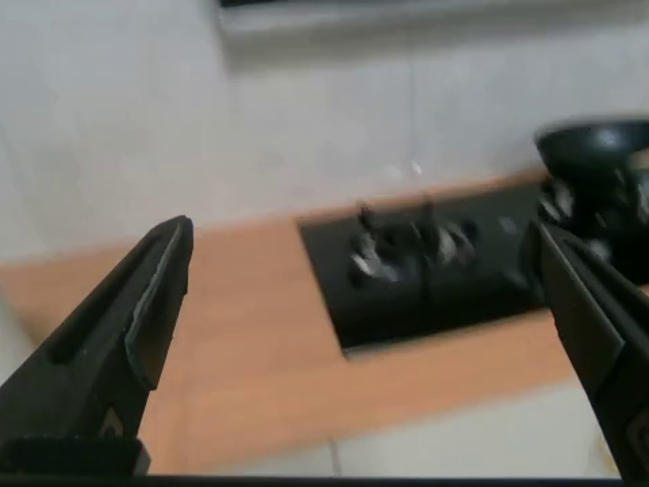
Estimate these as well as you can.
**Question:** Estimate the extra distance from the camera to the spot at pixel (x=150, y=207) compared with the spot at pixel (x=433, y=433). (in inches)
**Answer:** 16.4

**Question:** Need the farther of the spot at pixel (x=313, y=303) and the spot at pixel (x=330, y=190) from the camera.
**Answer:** spot at pixel (x=330, y=190)

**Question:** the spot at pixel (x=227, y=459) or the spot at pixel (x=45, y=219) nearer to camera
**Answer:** spot at pixel (x=227, y=459)

